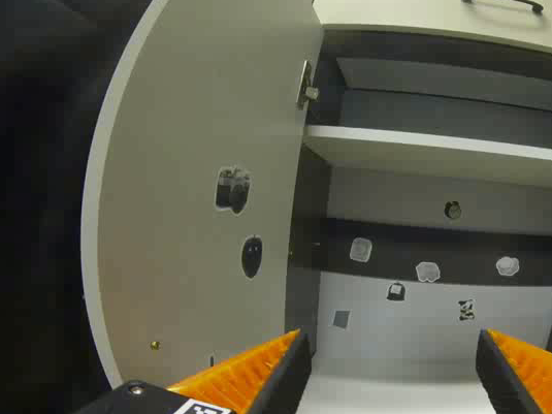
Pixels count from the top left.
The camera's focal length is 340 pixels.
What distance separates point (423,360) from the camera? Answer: 0.388m or so.
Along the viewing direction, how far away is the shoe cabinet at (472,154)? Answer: The shoe cabinet at (472,154) sits about 0.235m away.
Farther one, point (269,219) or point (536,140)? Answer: My answer is point (536,140).
